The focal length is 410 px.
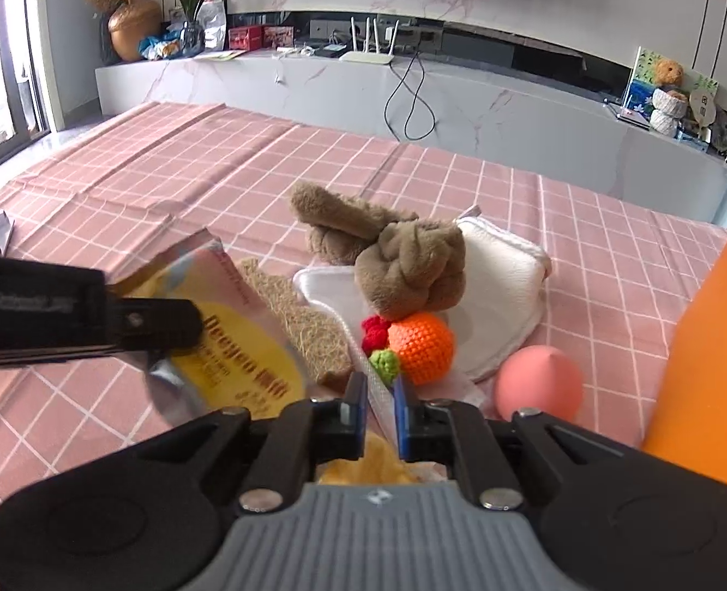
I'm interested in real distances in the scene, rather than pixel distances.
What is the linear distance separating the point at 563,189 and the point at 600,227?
0.082 metres

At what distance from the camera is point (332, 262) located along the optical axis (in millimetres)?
266

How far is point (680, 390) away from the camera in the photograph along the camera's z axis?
0.616 ft

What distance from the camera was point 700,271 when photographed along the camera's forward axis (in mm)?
346

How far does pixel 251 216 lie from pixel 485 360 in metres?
0.252

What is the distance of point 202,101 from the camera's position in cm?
162.5

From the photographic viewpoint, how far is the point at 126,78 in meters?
1.655

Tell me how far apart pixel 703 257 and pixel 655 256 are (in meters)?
0.097

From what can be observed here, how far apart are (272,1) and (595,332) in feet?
6.212

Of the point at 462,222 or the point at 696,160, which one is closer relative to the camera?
the point at 462,222

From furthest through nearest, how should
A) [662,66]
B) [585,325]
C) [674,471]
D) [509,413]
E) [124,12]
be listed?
[124,12], [662,66], [585,325], [509,413], [674,471]

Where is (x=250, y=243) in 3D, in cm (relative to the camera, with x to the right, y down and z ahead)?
(-9.8, -4.5, 34.4)

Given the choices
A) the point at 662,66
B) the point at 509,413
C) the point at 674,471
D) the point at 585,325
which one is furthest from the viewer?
the point at 662,66

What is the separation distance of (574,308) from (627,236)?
0.170 metres

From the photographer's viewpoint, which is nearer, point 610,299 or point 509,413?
point 509,413

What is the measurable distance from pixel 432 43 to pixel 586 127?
0.686 m

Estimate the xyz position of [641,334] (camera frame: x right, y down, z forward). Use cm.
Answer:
(22.6, 3.4, 27.7)

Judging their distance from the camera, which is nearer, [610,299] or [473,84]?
[610,299]

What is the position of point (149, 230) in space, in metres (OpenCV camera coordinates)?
(-0.207, -0.061, 0.352)

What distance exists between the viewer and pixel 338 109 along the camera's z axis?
147.0 cm

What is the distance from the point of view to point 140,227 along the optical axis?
0.356 m

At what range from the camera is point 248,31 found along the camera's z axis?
1.515 m

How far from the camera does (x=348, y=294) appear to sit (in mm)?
250
